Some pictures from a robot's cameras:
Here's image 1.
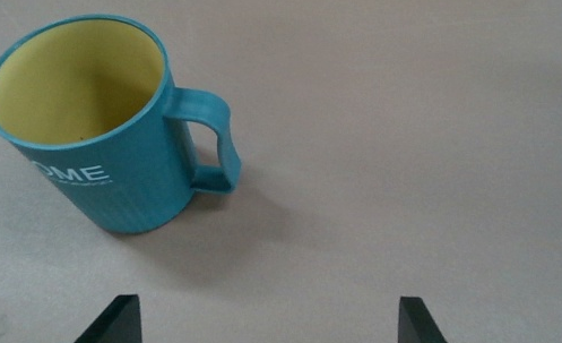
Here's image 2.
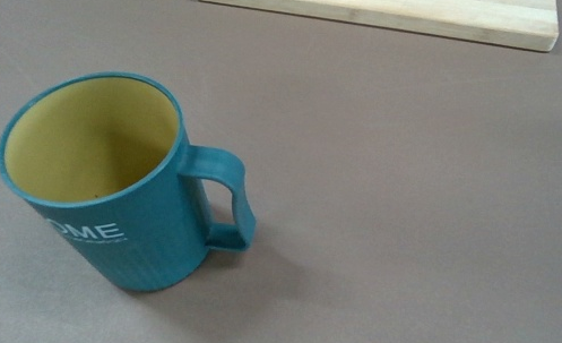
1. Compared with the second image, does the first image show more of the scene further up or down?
down
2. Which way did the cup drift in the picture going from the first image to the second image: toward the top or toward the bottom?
toward the bottom
